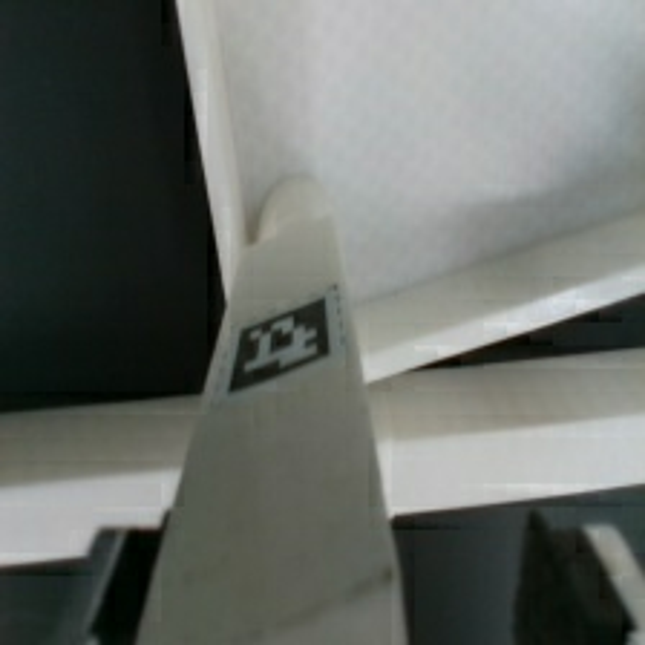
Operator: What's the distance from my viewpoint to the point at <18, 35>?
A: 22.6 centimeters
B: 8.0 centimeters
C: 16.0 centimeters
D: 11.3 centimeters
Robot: C
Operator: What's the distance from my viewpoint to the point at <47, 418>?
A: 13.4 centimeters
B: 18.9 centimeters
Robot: B
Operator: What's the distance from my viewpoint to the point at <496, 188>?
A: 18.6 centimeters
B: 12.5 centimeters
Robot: A
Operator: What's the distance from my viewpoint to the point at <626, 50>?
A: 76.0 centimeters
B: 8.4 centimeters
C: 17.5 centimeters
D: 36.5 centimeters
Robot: C
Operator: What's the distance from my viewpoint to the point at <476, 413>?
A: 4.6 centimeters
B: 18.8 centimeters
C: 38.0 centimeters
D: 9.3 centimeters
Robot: B
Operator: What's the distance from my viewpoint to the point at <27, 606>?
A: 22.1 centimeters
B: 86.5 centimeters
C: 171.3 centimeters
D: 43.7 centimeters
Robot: A
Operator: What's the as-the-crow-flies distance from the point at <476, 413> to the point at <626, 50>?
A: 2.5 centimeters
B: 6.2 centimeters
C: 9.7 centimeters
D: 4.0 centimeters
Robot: C
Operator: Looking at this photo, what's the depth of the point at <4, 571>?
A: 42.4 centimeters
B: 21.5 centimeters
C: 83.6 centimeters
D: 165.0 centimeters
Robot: B
